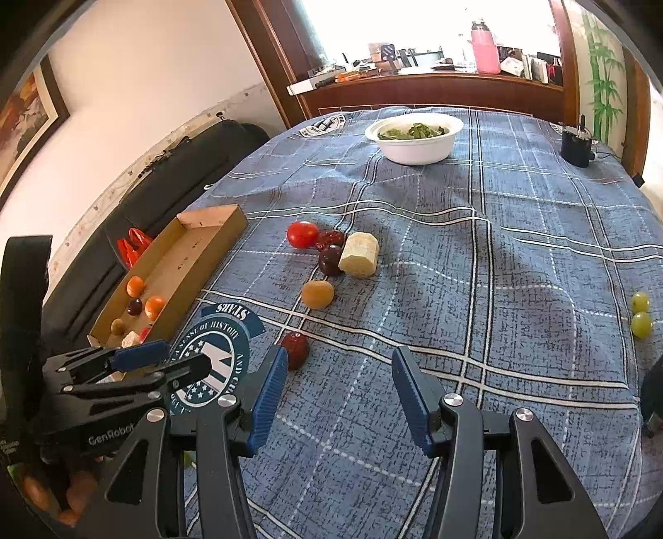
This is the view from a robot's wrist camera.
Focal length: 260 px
Which way the red tomato at (302, 232) moves to reach the white bowl at (436, 148), left or right in the image: right.
Shifting the red tomato at (302, 232) onto where the pale cane chunk at (360, 253) is means going, along the camera's axes, 2.2in to the right, 1.2in down and 2.2in back.
The white bowl at (436, 148) is the target; the vertical direction the red tomato at (302, 232) needs to travel in the image is up.
